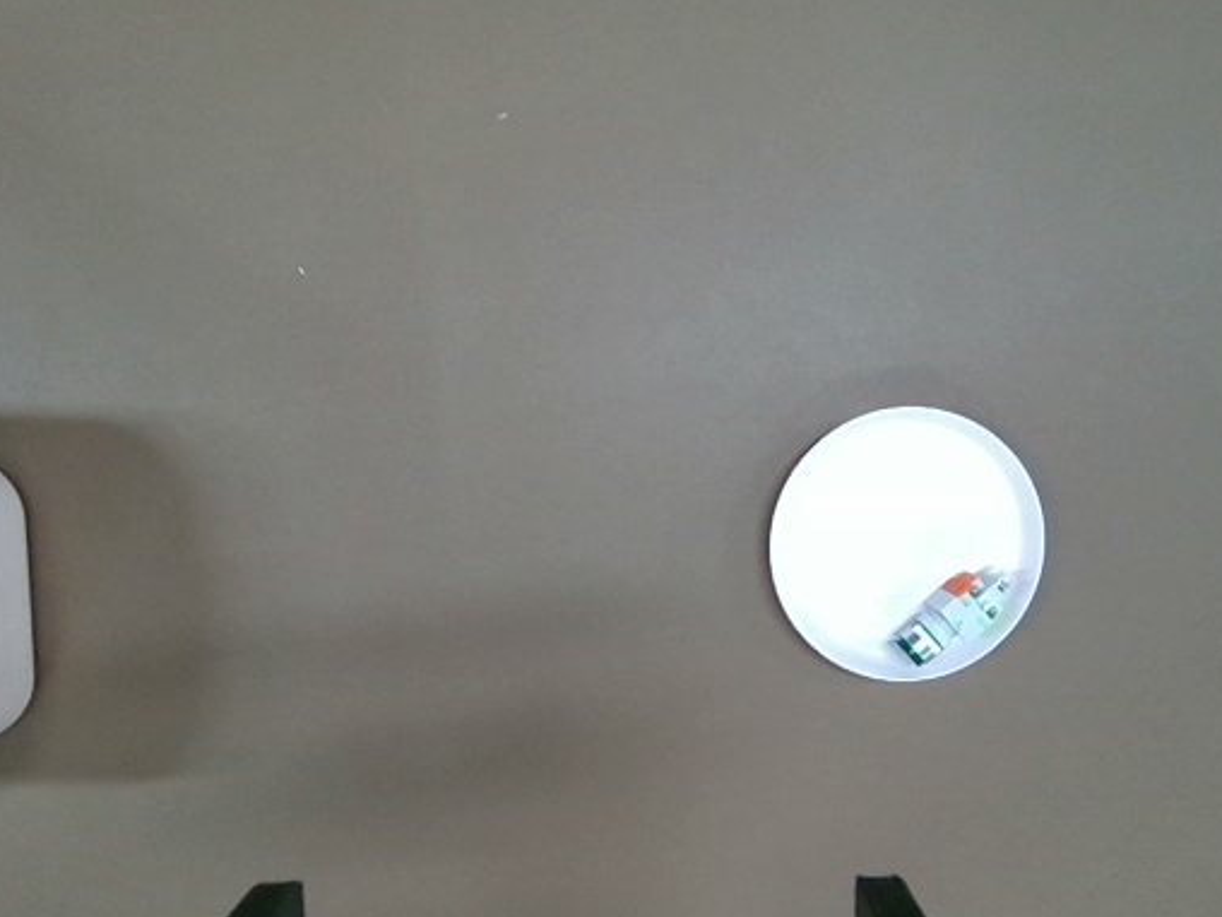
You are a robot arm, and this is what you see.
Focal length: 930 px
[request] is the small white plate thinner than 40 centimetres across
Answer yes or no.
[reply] yes
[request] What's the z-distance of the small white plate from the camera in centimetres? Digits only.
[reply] 63
